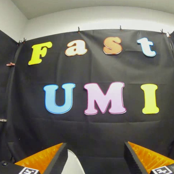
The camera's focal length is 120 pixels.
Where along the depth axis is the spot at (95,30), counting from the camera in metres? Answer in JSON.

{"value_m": 1.374}

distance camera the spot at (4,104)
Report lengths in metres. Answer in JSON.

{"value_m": 1.111}

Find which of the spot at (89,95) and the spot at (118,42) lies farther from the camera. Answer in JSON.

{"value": "spot at (118,42)"}

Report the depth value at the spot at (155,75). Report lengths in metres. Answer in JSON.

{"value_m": 0.992}

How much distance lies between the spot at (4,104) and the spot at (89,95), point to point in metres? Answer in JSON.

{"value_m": 1.003}

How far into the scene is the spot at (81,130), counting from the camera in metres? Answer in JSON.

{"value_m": 0.925}

